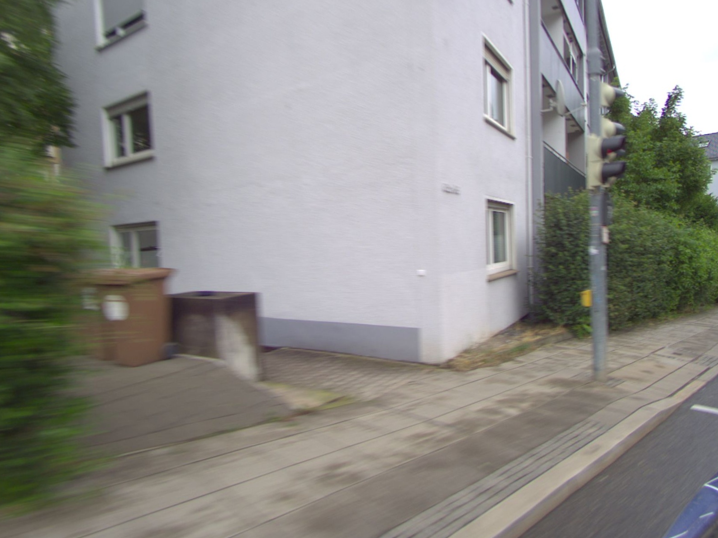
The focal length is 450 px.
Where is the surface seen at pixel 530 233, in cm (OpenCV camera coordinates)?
(406, -81, 1057)

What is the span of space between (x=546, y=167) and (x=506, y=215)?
2075 mm

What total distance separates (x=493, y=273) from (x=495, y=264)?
12.7 inches

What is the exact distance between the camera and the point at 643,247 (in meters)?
10.2

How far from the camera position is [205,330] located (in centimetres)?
533

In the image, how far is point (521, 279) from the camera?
9934mm

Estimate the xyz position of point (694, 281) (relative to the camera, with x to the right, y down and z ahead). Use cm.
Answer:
(958, 35, 1282)

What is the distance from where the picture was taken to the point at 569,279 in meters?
8.60

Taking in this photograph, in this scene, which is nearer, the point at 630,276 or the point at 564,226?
the point at 564,226

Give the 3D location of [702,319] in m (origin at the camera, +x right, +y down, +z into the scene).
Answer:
(8.91, 1.26, 11.66)

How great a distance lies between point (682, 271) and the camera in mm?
11912

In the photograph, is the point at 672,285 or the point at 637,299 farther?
the point at 672,285

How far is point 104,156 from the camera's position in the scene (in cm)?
1093

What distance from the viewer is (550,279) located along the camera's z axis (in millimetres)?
8931

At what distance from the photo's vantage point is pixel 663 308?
12.0 meters

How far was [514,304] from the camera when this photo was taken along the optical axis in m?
9.42

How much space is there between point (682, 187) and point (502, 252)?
11.8 meters

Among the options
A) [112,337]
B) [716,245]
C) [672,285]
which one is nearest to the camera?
[112,337]

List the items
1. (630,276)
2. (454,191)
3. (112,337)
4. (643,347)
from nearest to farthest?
(112,337)
(454,191)
(643,347)
(630,276)

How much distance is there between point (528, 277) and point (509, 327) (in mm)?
1844

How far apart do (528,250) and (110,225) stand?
10068mm

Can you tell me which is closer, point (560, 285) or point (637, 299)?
point (560, 285)

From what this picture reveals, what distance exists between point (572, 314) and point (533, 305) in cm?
111
